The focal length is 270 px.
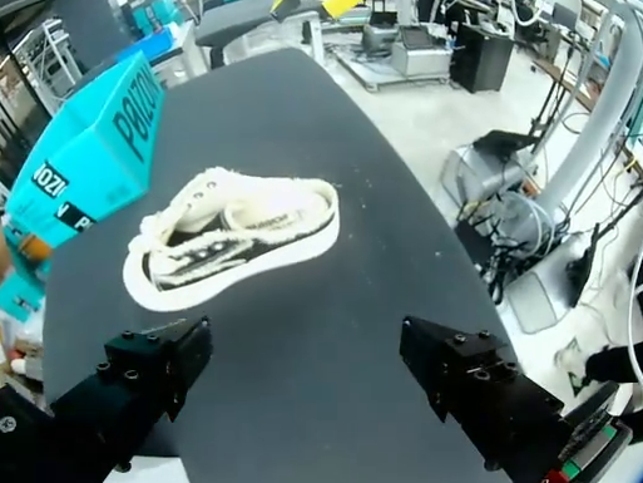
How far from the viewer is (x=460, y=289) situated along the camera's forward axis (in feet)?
0.84

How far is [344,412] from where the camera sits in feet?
0.69

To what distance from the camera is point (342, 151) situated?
0.36m

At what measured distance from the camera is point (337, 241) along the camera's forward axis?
296 millimetres

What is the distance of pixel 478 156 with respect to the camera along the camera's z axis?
89.1 centimetres

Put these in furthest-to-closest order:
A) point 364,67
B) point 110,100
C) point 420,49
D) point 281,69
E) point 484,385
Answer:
point 364,67, point 420,49, point 281,69, point 110,100, point 484,385

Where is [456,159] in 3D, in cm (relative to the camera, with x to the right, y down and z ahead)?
(54.5, -31.6, 92.6)

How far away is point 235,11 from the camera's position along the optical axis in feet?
3.62

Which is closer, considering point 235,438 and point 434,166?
point 235,438

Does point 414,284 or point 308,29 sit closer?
point 414,284

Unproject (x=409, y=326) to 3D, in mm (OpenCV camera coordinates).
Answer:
(36, 34, 100)

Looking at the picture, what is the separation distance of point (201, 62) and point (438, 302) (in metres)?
1.61

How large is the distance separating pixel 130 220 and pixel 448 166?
3.610 ft

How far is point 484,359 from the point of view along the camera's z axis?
6.5 centimetres

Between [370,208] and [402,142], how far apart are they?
125.5 centimetres

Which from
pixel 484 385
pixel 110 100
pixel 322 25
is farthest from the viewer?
pixel 322 25

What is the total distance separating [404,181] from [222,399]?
1.093ft

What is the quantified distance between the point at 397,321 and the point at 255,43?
11.639 feet

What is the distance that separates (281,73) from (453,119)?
1432 millimetres

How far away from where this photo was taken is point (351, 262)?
28.3 centimetres

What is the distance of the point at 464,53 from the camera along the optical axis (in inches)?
57.60

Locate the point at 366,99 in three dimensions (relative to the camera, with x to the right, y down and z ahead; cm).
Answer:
(32.2, -96.3, 161.6)

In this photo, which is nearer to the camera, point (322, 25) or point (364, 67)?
point (364, 67)
